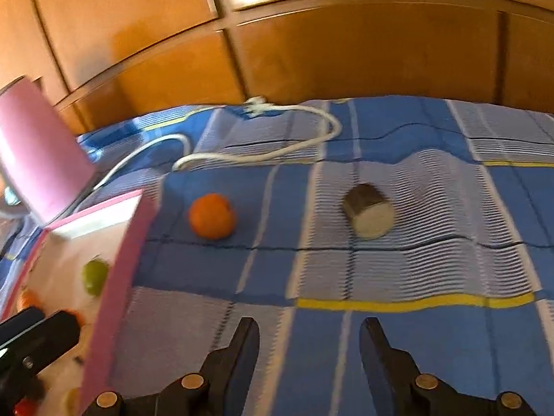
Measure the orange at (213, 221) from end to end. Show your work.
Real size ≈ 3.8 cm
Opposite edges: (202, 196), (221, 239)
Size in the image = sqrt((221 - 202)^2 + (239 - 196)^2) = 47 px
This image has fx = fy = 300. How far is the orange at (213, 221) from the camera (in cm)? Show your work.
Depth = focal length * real size / size in the image = 300 * 3.8 / 47 = 24.3 cm
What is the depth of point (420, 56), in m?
0.322
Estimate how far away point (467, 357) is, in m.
0.140
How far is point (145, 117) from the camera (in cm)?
42.0
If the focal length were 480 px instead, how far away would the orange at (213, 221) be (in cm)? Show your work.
Depth = focal length * real size / size in the image = 480 * 3.8 / 47 = 38.8 cm
